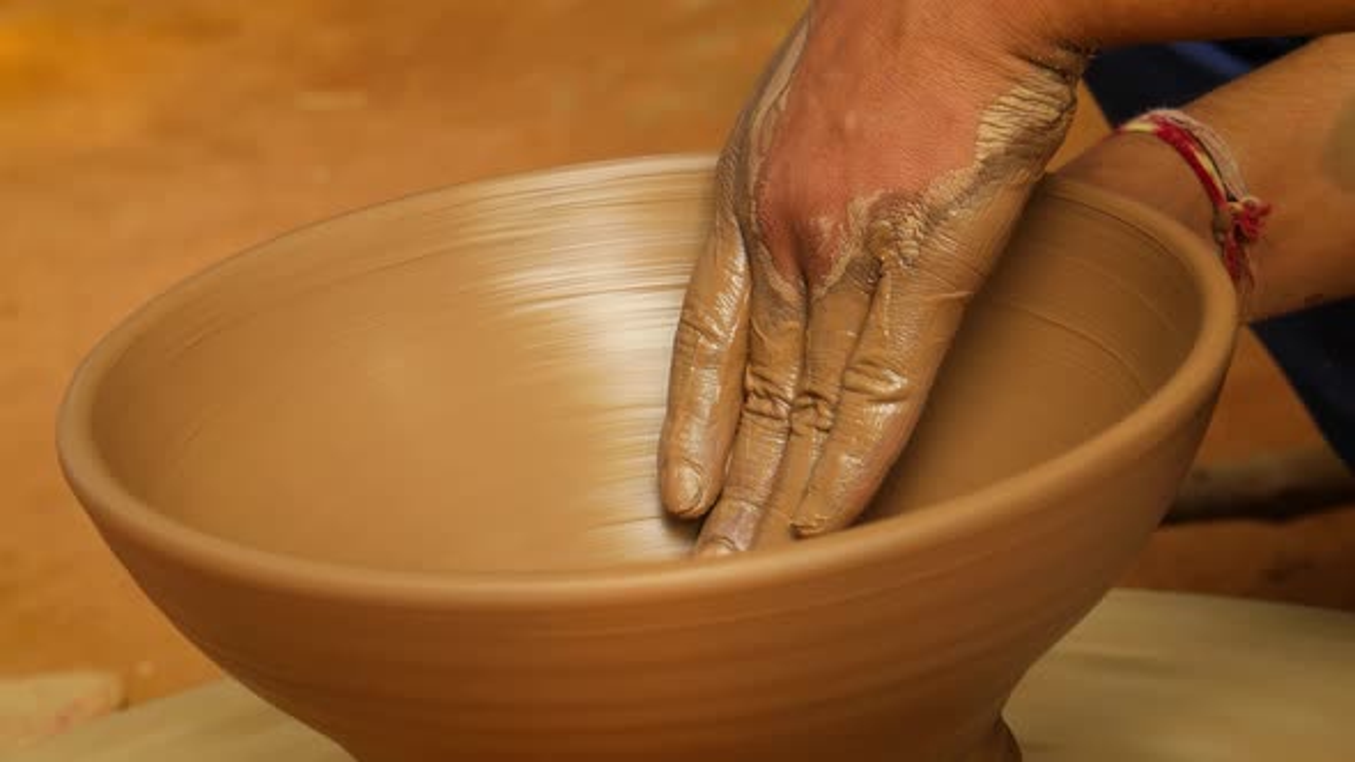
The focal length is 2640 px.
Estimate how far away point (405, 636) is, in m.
0.663
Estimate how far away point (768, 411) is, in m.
0.869
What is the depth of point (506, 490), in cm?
88.6
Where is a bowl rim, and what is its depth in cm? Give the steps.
Location: (637, 577)
Edge pixels: (76, 494), (1216, 384)
Apparent size = sqrt((1216 - 76)**2 + (494 - 384)**2) = 1145 px
Physical size ~ 29.3 cm
Distance = focal length * physical size / apparent size = 2640 * 29.3 / 1145 = 67.6 cm
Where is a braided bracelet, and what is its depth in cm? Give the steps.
Location: (1216, 187)
Edge pixels: (1167, 111), (1255, 283)
Apparent size = sqrt((1255 - 1167)**2 + (283 - 111)**2) = 193 px
Physical size ~ 6.8 cm
Distance = focal length * physical size / apparent size = 2640 * 6.8 / 193 = 93.0 cm
